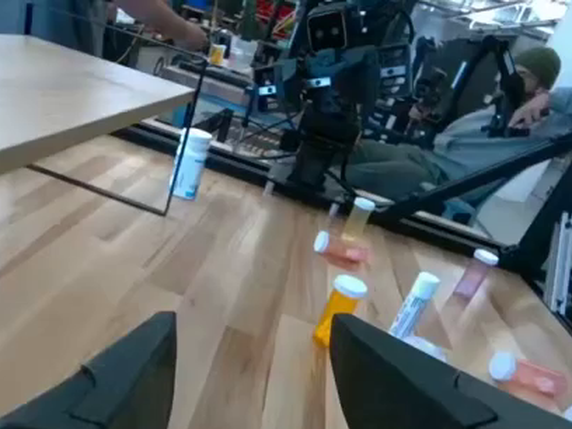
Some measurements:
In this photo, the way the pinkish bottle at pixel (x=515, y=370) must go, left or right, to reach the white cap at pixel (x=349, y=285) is left.
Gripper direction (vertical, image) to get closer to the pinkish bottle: down.
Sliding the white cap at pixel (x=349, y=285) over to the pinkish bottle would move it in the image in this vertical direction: down.
